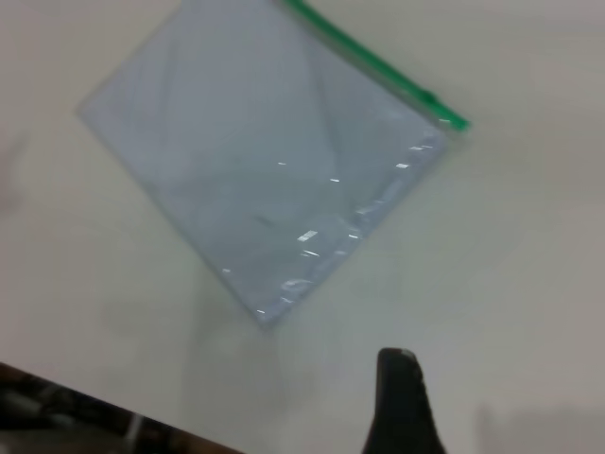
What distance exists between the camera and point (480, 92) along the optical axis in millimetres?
474

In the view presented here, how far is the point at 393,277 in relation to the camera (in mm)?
450

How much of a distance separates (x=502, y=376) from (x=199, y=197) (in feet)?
0.954

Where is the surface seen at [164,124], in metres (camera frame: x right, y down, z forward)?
(-0.128, -0.103, 0.554)

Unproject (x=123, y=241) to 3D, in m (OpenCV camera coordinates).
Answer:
(-0.160, 0.009, 0.531)

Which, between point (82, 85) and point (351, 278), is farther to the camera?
point (82, 85)

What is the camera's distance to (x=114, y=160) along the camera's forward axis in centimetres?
55.8

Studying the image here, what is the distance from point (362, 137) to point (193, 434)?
0.923 ft

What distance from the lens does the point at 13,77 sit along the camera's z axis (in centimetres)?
62.5

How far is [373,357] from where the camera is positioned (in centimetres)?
43.7

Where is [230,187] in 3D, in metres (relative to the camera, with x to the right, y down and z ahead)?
(-0.060, -0.040, 0.514)

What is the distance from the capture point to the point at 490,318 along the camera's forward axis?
1.383ft

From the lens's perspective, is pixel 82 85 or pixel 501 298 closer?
pixel 501 298

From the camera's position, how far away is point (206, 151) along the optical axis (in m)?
0.532

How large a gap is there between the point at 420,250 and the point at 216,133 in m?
0.218

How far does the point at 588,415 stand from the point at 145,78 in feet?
1.576

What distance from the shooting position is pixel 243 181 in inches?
20.17

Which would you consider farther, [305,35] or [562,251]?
[305,35]

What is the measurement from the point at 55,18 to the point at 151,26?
0.124 meters

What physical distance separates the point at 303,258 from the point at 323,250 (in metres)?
0.018

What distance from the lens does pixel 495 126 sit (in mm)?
462
